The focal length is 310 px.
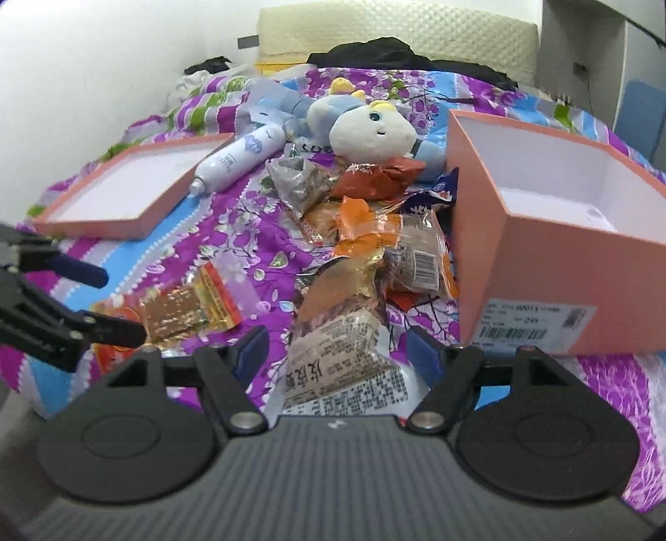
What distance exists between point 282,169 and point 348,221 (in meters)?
0.117

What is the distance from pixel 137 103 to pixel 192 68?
0.532m

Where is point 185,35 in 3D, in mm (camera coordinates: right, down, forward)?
(-1040, -1510, 1502)

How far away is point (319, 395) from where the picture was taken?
160 mm

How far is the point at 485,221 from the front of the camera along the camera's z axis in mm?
189

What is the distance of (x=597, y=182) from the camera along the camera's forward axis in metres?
0.385

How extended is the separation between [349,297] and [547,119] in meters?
0.744

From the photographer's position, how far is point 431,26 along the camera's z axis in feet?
4.726

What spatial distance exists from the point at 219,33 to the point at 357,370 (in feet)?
8.112

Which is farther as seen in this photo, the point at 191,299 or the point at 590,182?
the point at 590,182

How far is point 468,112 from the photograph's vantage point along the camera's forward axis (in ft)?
1.301

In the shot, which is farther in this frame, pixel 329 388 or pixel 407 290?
pixel 407 290

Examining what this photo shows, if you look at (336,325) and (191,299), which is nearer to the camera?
(336,325)

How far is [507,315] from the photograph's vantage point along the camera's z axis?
18.2cm

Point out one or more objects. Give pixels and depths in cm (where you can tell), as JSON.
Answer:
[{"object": "printed packet", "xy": [341, 366], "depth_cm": 15.9}, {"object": "bottle", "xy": [241, 158], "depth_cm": 46.2}, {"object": "bed", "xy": [249, 208]}, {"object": "plush toy", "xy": [370, 133], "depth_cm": 40.3}, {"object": "open box", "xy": [562, 258], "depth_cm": 14.7}]

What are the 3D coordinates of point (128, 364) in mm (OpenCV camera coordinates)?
(-61, 31, 71)

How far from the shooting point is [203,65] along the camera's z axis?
65.80 inches

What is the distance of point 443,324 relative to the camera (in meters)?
0.237
